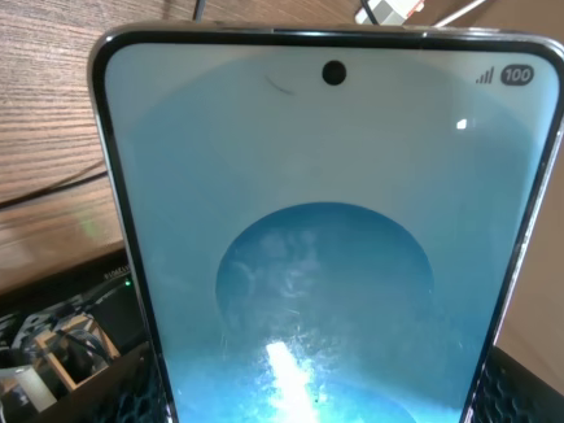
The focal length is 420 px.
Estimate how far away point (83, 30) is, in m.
0.194
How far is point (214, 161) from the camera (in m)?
0.065
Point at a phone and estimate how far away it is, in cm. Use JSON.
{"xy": [329, 155], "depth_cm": 6.4}
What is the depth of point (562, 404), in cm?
6.6
